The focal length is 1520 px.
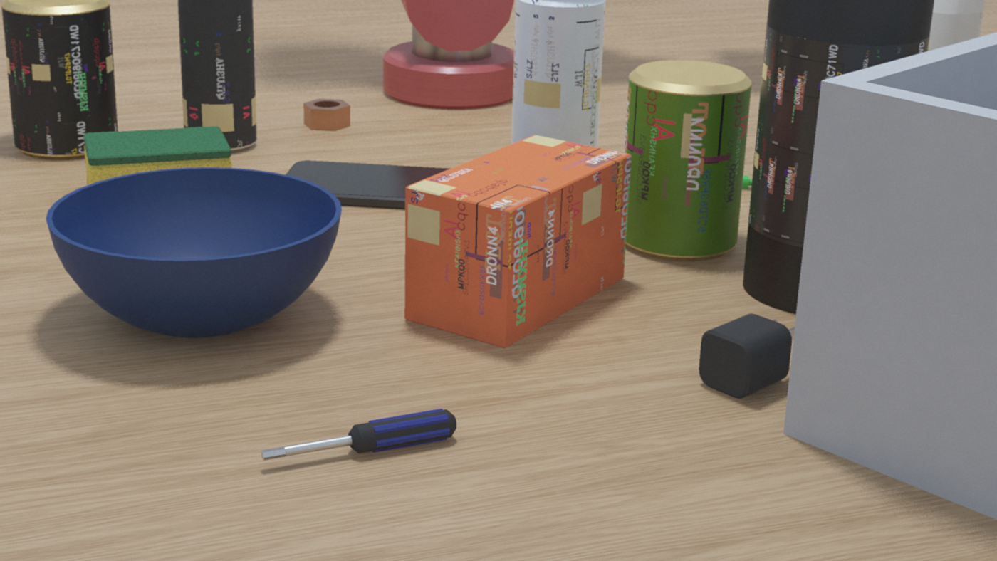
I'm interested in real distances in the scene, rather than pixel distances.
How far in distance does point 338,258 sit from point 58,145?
28.2 centimetres

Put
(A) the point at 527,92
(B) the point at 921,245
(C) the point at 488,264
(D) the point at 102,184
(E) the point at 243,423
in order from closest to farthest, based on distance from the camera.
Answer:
(B) the point at 921,245 → (E) the point at 243,423 → (C) the point at 488,264 → (D) the point at 102,184 → (A) the point at 527,92

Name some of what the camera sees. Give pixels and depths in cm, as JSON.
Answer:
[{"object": "charger", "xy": [745, 355], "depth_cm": 74.0}]

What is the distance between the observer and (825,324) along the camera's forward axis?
68.6 cm

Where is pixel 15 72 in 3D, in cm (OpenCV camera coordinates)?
(-34.0, -14.6, 107.0)

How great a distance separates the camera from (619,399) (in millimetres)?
747

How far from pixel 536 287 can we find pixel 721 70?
21.1 cm

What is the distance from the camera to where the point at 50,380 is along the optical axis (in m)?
0.75

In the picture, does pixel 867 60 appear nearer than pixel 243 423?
No

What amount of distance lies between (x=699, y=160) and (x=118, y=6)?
2.943ft

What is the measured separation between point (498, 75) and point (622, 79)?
0.520ft

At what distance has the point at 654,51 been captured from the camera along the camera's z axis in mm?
1473

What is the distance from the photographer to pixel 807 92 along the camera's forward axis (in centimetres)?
81.5

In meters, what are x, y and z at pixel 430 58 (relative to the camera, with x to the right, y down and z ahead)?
(-0.056, -0.183, 1.259)

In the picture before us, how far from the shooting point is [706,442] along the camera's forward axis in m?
0.71

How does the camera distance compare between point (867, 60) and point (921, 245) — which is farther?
point (867, 60)

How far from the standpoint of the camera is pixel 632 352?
802 millimetres

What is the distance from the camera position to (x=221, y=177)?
2.894 ft
